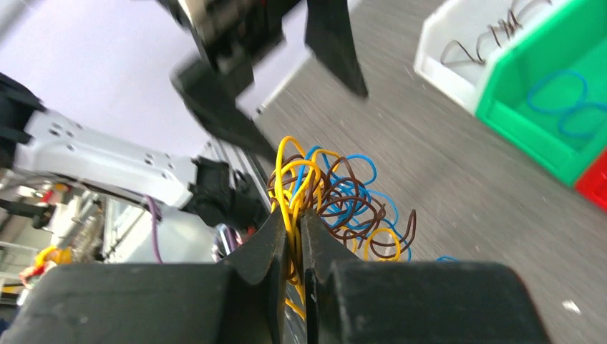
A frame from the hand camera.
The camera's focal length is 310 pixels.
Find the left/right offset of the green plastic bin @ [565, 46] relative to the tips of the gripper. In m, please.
Right 0.272 meters
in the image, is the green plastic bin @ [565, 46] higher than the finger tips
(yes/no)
Yes
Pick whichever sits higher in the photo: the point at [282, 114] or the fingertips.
The point at [282, 114]
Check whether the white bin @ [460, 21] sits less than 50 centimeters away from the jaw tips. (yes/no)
Yes
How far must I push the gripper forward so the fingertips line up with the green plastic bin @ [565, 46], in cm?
Around 21.6 centimeters
